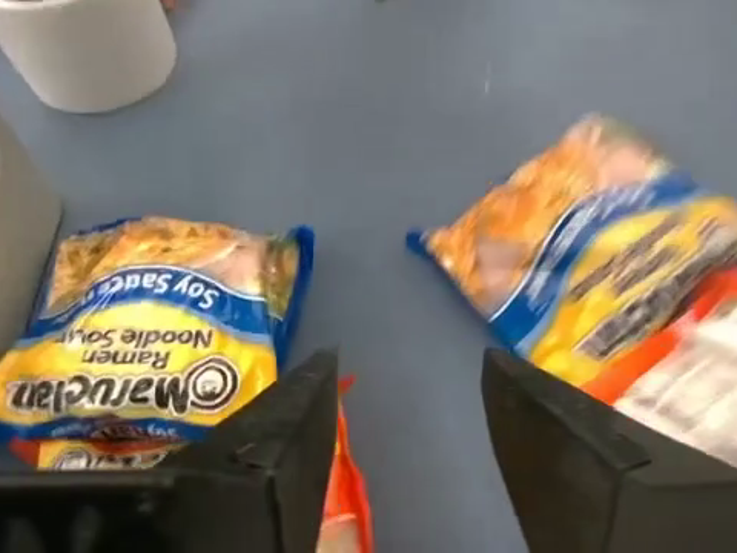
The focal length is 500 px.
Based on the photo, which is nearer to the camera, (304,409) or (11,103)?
(304,409)

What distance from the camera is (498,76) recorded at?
0.338m

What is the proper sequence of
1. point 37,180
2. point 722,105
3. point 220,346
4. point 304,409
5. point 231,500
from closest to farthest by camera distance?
1. point 231,500
2. point 304,409
3. point 220,346
4. point 37,180
5. point 722,105

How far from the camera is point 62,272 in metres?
0.237

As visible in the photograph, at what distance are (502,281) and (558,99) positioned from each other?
0.536 feet

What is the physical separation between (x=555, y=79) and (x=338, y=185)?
0.170 metres

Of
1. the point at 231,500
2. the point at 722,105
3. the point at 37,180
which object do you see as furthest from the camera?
the point at 722,105

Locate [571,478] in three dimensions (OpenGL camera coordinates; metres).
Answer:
(0.028, -0.028, -0.068)

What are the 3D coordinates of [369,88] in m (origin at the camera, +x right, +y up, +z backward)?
(0.001, 0.125, -0.333)

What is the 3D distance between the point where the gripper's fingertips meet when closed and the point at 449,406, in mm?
129

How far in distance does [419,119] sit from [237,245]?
15.1 cm

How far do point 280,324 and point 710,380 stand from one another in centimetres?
17.8

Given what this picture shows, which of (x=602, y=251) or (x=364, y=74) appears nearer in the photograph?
(x=602, y=251)

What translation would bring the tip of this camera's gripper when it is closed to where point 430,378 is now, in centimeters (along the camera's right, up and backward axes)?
(2.0, -2.8, -12.6)

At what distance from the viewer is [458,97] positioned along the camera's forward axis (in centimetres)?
32.8

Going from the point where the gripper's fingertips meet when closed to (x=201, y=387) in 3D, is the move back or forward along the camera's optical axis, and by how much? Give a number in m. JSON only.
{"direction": "forward", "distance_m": 0.090}

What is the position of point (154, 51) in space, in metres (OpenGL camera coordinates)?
(-0.138, 0.145, -0.318)

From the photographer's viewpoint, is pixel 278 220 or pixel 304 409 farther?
pixel 278 220

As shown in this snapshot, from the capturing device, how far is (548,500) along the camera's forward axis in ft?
0.246

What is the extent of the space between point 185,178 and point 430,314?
16.6 cm

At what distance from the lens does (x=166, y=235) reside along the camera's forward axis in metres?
0.242

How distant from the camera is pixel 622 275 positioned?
223 mm

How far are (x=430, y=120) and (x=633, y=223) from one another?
0.143 metres

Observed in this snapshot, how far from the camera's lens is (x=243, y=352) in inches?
8.30

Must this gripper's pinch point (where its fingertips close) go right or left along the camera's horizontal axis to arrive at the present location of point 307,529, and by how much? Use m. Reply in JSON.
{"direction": "left", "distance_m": 0.019}

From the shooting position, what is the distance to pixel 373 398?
23.1cm

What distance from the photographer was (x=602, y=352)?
0.217 metres
